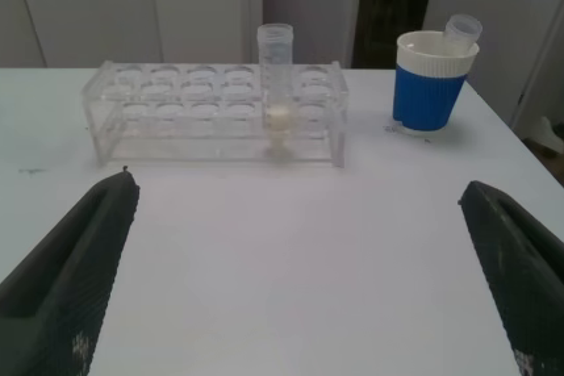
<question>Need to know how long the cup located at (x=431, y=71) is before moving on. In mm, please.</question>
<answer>103</answer>
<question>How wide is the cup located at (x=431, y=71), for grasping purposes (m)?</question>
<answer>0.063</answer>
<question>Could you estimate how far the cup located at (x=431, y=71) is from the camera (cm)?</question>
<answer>40.5</answer>
